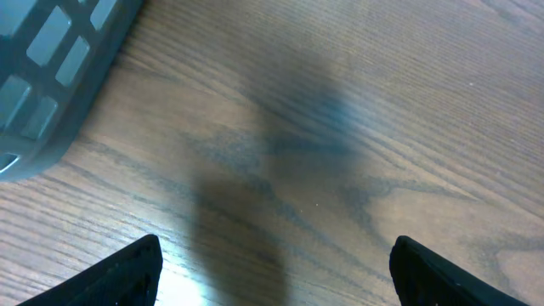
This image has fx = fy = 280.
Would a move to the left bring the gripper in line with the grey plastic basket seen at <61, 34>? Yes
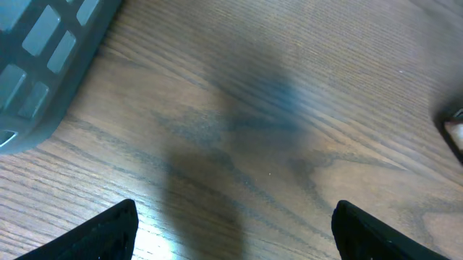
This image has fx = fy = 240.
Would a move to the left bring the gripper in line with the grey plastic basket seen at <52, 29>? Yes
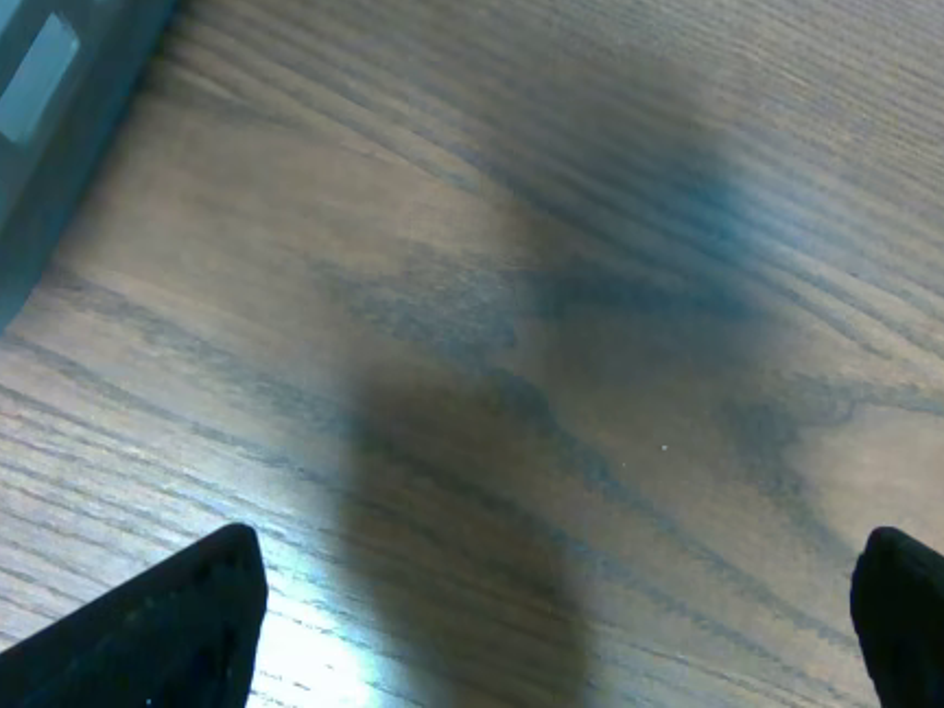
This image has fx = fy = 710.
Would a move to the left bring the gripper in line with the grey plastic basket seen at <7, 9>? Yes
